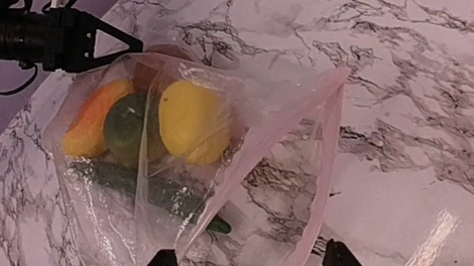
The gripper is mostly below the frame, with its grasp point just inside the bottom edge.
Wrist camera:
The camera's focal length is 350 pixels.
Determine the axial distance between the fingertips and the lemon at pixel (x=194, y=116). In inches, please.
7.6 in in the pointing direction.
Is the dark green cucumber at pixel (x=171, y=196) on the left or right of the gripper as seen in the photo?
I'd say left.
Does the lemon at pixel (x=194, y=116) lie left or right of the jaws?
Easy: left.
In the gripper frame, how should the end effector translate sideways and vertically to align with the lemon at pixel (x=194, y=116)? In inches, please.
To line the gripper up with the lemon at pixel (x=194, y=116) in its own frame, it should move 1.6 in to the left and 2.4 in down.
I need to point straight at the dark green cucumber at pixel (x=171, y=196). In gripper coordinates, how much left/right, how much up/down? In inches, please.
You'd move 2.5 in to the left and 5.0 in down.
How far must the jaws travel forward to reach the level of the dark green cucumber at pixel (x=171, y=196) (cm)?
16.2 cm along the approach axis.
